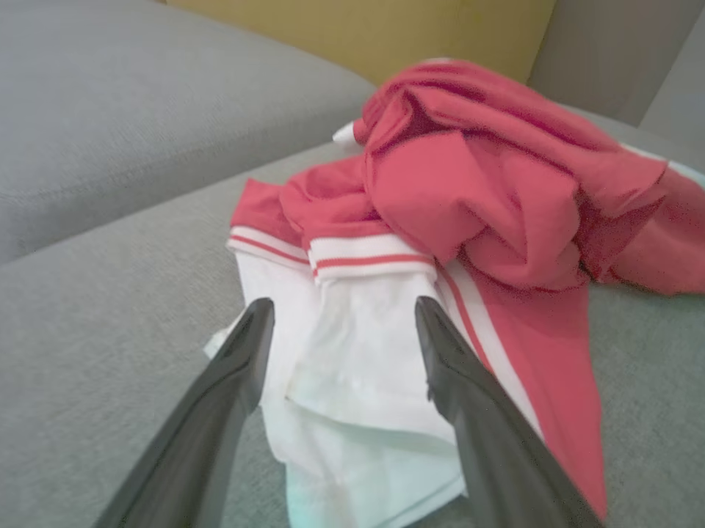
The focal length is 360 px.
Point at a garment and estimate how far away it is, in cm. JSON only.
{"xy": [482, 191], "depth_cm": 13.5}
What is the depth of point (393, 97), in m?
0.169
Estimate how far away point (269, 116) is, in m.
0.468
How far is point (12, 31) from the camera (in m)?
0.757
